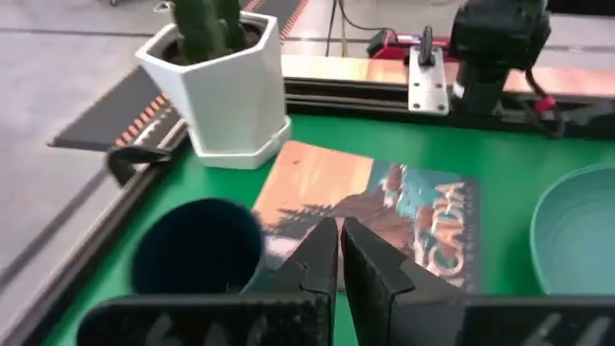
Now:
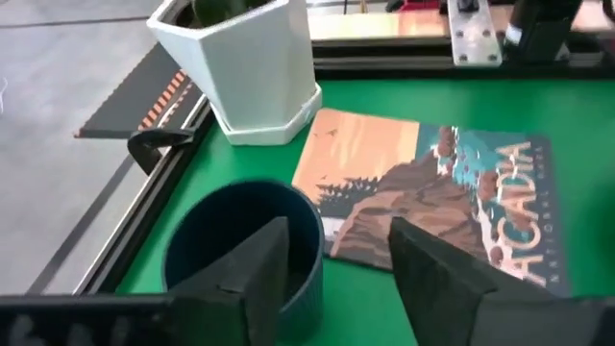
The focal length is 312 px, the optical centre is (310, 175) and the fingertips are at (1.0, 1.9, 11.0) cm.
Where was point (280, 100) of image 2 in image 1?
[251, 130]
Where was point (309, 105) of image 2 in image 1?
[278, 136]
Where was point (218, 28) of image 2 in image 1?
[200, 65]
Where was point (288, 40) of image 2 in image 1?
[262, 80]
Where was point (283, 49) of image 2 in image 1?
[257, 87]
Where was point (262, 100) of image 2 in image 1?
[235, 128]
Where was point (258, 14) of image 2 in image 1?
[236, 57]
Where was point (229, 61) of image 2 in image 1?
[207, 94]
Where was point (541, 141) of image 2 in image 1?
[472, 182]
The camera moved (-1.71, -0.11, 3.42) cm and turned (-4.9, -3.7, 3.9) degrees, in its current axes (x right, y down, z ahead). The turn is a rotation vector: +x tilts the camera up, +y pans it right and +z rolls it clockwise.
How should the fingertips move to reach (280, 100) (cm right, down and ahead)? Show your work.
In image 1: (251, 130)
Lens distortion: small
With the camera's turn undone = (251, 130) rotated by (4.9, 3.7, -3.9) degrees = (267, 106)
Shift in x = 267 - 280 = -13 px
Pixels from centre = 267 - 310 = -43 px
Depth = (focal length · move right - pixels from centre · move ahead) / shift = (312 · (-1.71) - (-43) · 3.42) / (-13) = (-533.52 - (-147.06)) / (-13) = -386.46 / (-13) = 29.7 cm
Right of the camera = (x - centre x) · depth / focal length = (280 - 310) · 29.7 / 312 = -2.9 cm
Down from the camera = (y - centre y) · depth / focal length = (100 - 175) · 29.7 / 312 = -7.1 cm
Offset = (right, down, depth) - fingertips = (-2.9, -7.1, 29.7) - (1.0, 1.9, 11.0) = (-3.9, -9.0, 18.7) cm
Between the fingers? no
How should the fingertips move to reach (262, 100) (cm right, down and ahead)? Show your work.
In image 1: (235, 128)
Lens distortion: small
With the camera's turn undone = (235, 128) rotated by (4.9, 3.7, -3.9) degrees = (251, 106)
Shift in x = 251 - 262 = -11 px
Pixels from centre = 251 - 310 = -59 px
Depth = (focal length · move right - pixels from centre · move ahead) / shift = (312 · (-1.71) - (-59) · 3.42) / (-11) = (-533.52 - (-201.78)) / (-11) = -331.74 / (-11) = 30.2 cm
Right of the camera = (x - centre x) · depth / focal length = (262 - 310) · 30.2 / 312 = -4.6 cm
Down from the camera = (y - centre y) · depth / focal length = (100 - 175) · 30.2 / 312 = -7.3 cm
Offset = (right, down, depth) - fingertips = (-4.6, -7.3, 30.2) - (1.0, 1.9, 11.0) = (-5.6, -9.2, 19.2) cm
Between the fingers? no
